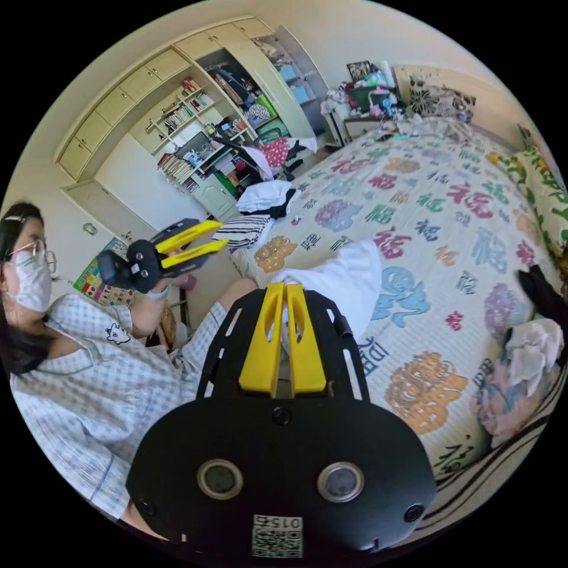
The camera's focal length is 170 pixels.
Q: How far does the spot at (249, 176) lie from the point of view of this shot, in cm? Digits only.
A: 212.0
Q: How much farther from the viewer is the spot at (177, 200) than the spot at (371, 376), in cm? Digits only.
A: 165.0
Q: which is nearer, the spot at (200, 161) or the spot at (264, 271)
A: spot at (264, 271)
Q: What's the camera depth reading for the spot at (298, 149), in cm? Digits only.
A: 96.4
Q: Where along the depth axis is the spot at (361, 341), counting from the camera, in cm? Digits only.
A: 33.2
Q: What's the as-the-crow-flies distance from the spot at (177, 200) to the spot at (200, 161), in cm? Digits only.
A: 72.8
